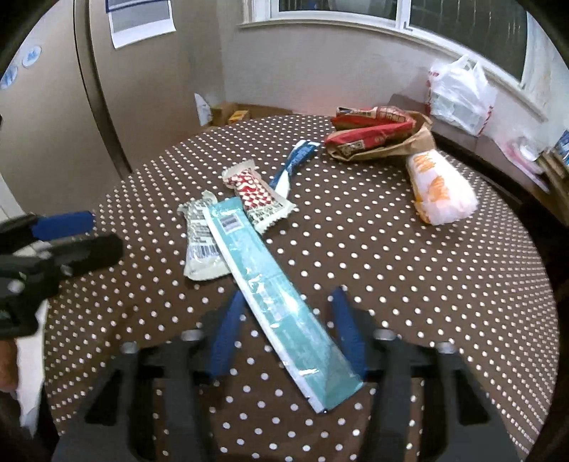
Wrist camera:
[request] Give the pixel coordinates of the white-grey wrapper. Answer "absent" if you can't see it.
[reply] (201, 249)
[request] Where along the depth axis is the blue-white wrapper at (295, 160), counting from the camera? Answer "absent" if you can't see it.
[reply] Roughly 0.191 m from the viewpoint.
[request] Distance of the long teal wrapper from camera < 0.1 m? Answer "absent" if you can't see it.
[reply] no
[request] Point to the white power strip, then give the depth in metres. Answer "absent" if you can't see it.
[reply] absent
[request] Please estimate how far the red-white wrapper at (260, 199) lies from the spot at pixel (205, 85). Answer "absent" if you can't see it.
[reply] Best guess: 1.504 m.
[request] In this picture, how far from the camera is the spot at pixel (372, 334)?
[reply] Roughly 0.075 m.
